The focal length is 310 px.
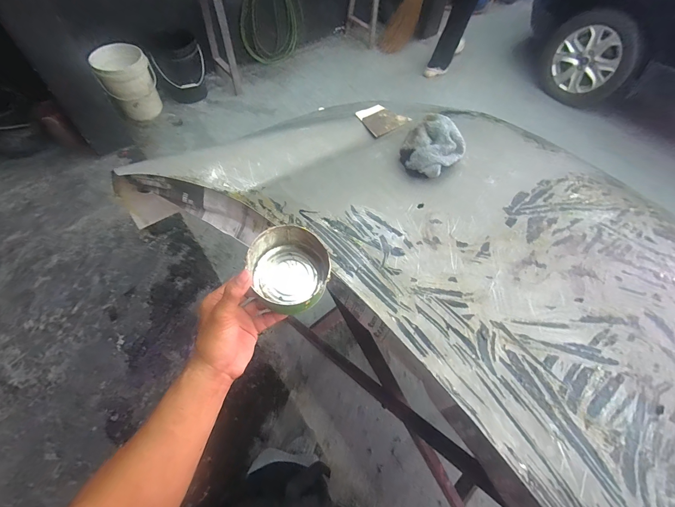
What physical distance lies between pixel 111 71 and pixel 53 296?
4.384ft

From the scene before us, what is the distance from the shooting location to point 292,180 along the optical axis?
0.686 meters

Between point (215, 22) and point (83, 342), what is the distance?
6.694 feet

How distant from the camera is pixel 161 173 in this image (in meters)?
0.652

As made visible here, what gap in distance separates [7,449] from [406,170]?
171.0 centimetres

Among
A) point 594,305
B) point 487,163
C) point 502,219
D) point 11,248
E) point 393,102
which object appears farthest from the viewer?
point 393,102

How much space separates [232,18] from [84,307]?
2.161 meters

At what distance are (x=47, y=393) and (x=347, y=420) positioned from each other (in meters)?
1.218

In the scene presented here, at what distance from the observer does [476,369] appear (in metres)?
0.482

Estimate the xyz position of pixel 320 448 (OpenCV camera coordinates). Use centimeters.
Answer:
(-6.4, 74.4, 118.5)

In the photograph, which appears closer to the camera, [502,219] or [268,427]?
[502,219]

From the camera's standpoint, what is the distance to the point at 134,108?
1.969 metres

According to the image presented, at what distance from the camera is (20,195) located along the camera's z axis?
5.436ft

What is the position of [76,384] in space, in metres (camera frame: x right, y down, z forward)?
(-1.076, 0.538, 1.277)

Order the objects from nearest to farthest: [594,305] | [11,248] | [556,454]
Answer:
1. [556,454]
2. [594,305]
3. [11,248]

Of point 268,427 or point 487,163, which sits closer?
point 487,163

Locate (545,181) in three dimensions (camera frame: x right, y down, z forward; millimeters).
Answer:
(467, -162, 694)

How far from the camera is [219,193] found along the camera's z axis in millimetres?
674

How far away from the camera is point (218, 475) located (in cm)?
117.1

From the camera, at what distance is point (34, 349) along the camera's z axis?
1323 millimetres

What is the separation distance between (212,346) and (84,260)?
1.644 meters

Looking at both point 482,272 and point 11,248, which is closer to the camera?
point 482,272

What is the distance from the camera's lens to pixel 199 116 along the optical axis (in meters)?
2.075
